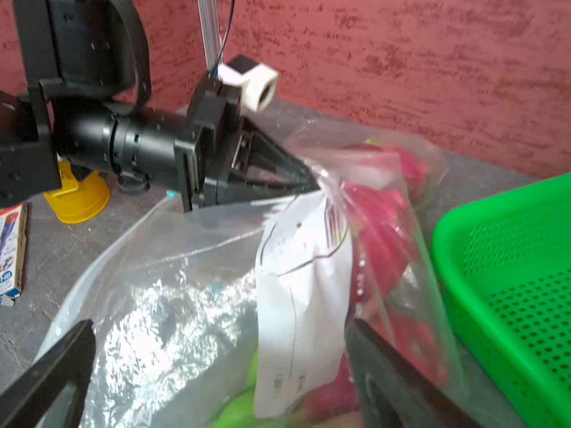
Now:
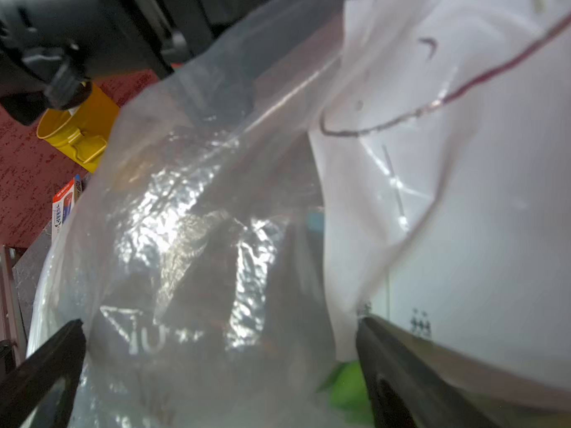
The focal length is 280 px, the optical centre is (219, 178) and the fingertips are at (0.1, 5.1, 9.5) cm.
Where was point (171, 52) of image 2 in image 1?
[196, 199]
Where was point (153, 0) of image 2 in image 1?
[197, 179]
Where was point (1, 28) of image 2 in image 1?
[117, 154]
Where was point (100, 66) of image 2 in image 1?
[156, 187]
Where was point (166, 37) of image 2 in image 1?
[195, 192]
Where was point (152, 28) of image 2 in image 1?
[190, 185]
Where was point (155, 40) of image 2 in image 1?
[190, 190]
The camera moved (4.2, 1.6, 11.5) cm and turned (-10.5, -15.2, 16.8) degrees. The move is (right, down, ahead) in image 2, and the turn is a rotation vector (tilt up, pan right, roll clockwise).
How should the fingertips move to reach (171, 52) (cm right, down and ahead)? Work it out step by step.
Same point in image 1: (196, 199)
Lens distortion: small, but non-square pixels can throw off triangulation
Estimated depth ≈ 8.7 cm
Right of the camera ≈ -1.5 cm
Down from the camera ≈ -3.6 cm
From the fingertips = (right, down, depth) - fingertips = (-1.5, -3.6, 8.7) - (0.1, 5.1, 9.5) = (-1.6, -8.7, -0.8) cm
Between the fingers? no
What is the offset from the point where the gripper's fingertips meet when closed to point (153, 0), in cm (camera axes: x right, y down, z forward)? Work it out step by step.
Same point in image 1: (197, 179)
Lens distortion: small, but non-square pixels can throw off triangulation
Estimated depth ≈ 7.7 cm
Right of the camera ≈ -1.8 cm
Down from the camera ≈ -4.6 cm
From the fingertips = (right, down, depth) - fingertips = (-1.8, -4.6, 7.7) - (0.1, 5.1, 9.5) = (-1.9, -9.7, -1.8) cm
Between the fingers? no
